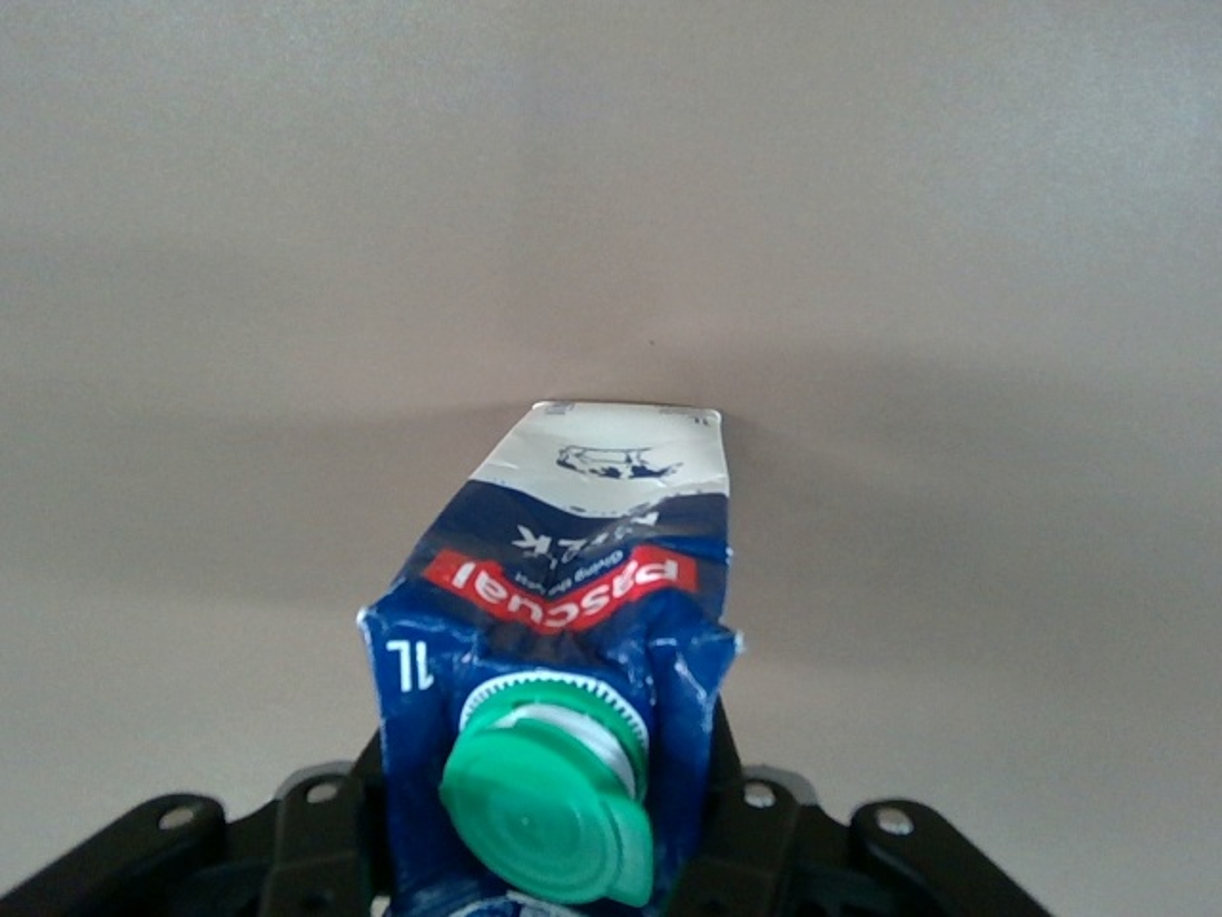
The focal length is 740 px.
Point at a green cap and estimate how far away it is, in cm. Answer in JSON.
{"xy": [547, 793], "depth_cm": 10.3}
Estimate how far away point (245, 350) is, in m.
0.287
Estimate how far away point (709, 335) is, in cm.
28.6
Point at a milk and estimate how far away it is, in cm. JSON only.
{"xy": [564, 631], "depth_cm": 12.2}
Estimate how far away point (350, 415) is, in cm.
29.7
